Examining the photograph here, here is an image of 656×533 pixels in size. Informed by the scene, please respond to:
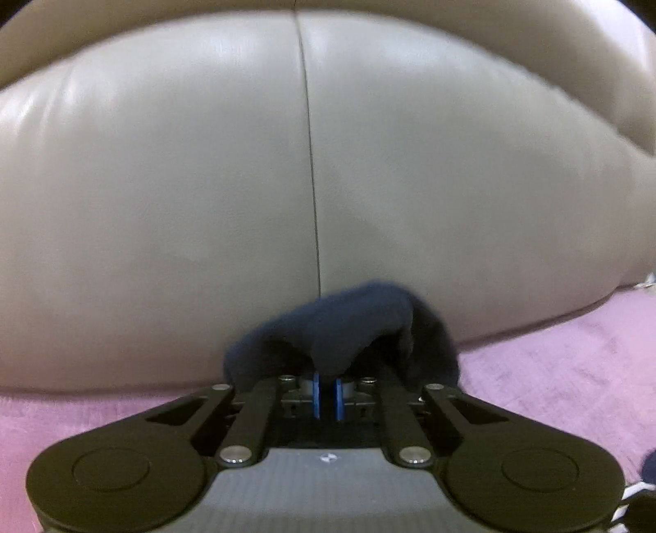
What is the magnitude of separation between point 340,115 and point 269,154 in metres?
0.062

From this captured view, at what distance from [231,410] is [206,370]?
19.0cm

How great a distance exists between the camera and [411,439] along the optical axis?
0.210 ft

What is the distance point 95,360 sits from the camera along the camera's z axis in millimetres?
222

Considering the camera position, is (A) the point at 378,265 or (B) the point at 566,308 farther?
(B) the point at 566,308

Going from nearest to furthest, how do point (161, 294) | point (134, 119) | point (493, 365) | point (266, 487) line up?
point (266, 487) → point (134, 119) → point (161, 294) → point (493, 365)

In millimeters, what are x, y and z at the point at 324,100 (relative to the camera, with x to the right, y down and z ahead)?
(-4, -137, 199)

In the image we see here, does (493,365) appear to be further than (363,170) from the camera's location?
Yes

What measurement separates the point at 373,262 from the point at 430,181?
8.5cm

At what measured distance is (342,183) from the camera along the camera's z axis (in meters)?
0.222

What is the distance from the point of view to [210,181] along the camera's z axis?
0.198 meters

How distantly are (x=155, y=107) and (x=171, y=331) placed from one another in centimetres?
17.8

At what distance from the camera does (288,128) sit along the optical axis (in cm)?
19.9

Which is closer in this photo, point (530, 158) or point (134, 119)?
point (134, 119)

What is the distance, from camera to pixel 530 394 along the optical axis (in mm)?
270

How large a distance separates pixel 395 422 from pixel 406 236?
0.651 ft

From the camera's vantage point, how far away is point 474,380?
29.4 cm

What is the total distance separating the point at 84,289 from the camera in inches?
7.67

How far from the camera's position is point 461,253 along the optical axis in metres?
0.270

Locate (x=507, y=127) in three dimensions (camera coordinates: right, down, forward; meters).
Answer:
(0.178, -0.157, 0.239)

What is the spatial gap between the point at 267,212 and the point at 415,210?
0.394ft

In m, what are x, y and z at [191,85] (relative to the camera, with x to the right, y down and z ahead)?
(-0.100, -0.144, 0.170)

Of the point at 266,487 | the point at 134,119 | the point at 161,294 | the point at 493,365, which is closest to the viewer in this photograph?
the point at 266,487
